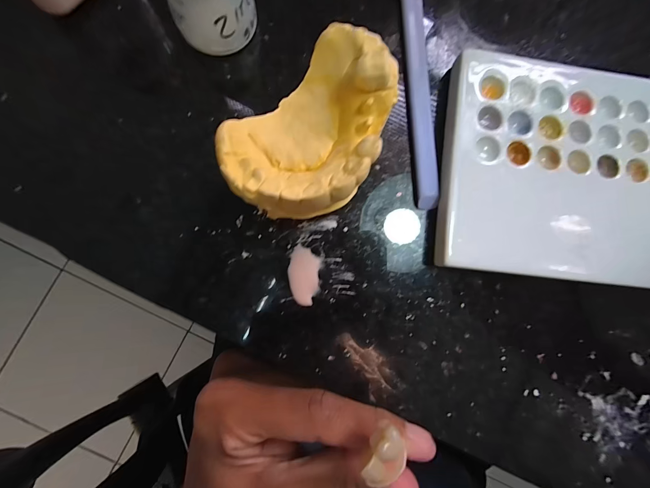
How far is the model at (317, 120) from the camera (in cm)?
10.3
